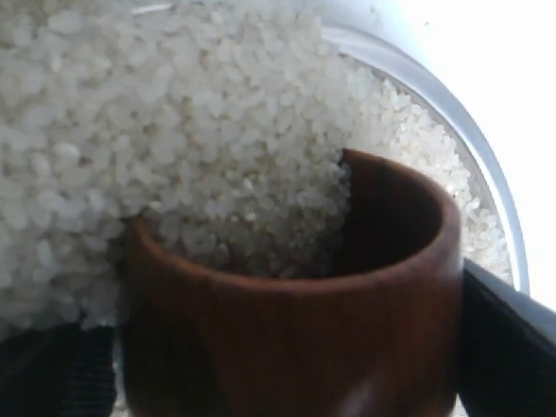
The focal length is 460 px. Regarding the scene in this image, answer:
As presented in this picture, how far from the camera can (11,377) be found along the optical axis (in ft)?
0.23

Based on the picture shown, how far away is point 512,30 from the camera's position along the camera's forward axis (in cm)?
22.0

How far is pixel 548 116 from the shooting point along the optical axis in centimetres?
24.6

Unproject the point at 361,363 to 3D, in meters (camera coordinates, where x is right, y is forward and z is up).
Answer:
(0.013, 0.073, -0.024)

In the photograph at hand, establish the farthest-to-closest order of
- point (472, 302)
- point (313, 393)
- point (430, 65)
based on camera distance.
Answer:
1. point (430, 65)
2. point (472, 302)
3. point (313, 393)

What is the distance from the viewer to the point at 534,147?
24.4 centimetres

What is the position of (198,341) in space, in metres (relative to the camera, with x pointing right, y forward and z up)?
(-0.012, 0.074, -0.021)

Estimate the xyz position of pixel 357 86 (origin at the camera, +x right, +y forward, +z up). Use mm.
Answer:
(23, 132, 35)

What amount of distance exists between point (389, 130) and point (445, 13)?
0.286 ft

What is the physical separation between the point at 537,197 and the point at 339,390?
0.22 meters

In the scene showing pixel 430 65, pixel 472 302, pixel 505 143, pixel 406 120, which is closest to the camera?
pixel 472 302

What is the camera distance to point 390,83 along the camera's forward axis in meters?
0.14

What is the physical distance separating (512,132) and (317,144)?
157mm

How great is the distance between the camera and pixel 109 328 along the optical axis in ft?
0.31

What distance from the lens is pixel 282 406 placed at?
72 mm

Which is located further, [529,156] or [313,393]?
[529,156]

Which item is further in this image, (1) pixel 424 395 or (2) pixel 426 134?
(2) pixel 426 134

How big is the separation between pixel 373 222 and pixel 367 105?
36 millimetres

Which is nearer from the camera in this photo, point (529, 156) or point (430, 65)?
point (430, 65)

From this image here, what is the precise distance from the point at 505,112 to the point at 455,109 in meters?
0.09

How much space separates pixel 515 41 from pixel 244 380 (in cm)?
21.9

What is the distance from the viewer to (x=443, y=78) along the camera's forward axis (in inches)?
7.83

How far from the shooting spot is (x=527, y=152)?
0.789ft
